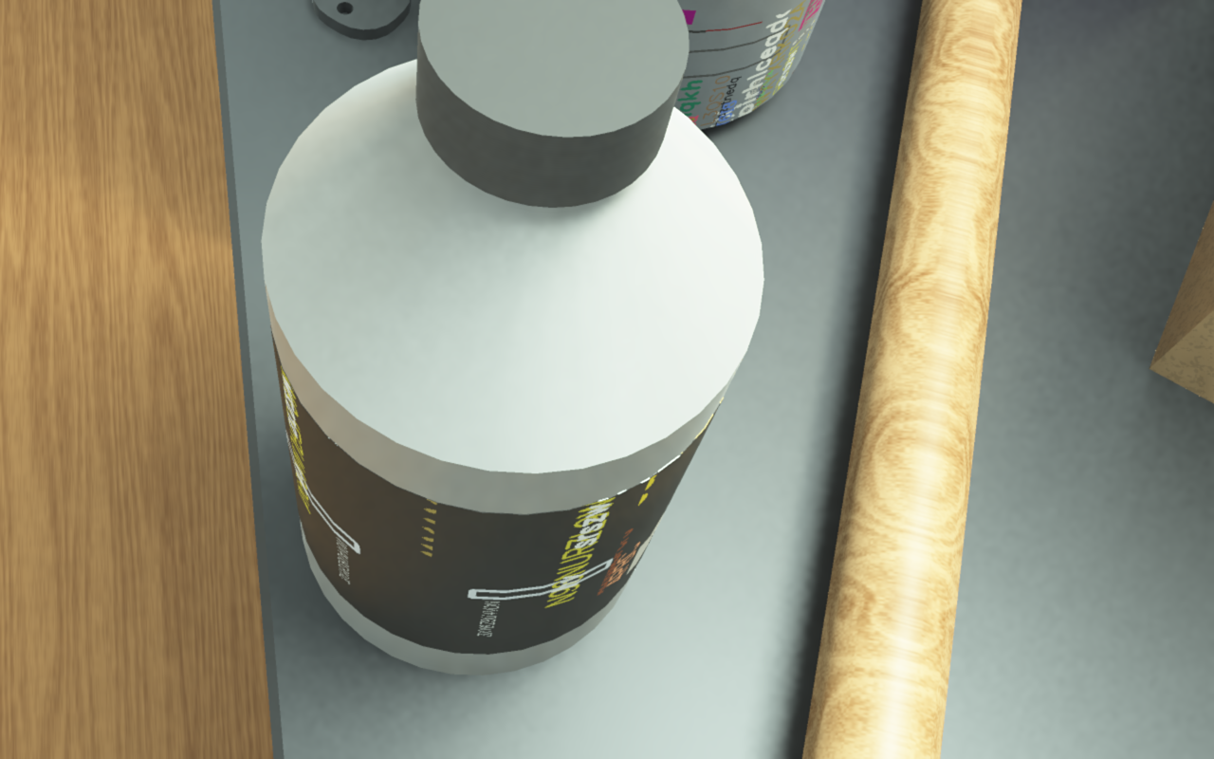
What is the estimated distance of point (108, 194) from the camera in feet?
3.779

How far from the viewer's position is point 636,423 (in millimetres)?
170

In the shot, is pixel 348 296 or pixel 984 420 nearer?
pixel 348 296

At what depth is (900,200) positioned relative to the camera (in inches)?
11.82

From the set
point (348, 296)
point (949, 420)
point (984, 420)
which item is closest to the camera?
point (348, 296)

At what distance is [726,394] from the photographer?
29.1 cm

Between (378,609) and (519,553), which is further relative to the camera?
(378,609)

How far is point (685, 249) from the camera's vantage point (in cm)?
16.7

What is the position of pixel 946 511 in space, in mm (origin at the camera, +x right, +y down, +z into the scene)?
(66, 26, 258)

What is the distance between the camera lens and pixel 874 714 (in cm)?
23.6

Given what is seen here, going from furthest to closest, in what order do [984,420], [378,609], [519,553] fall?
[984,420] → [378,609] → [519,553]

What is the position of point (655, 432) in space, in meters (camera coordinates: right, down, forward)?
(0.006, 0.007, 0.172)

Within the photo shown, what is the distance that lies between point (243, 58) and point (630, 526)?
173 millimetres

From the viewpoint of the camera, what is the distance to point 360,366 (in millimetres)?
165

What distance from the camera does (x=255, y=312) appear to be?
0.927 feet

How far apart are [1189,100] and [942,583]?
0.178 metres

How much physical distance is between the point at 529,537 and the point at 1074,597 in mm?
146

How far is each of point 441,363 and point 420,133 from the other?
2.8 centimetres

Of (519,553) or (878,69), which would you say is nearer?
(519,553)

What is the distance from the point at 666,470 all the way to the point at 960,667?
0.113 m

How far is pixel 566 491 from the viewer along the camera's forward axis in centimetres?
17.5

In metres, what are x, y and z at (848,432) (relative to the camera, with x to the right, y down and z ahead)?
(0.053, 0.012, 0.291)

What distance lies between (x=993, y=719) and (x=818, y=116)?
15.2 cm
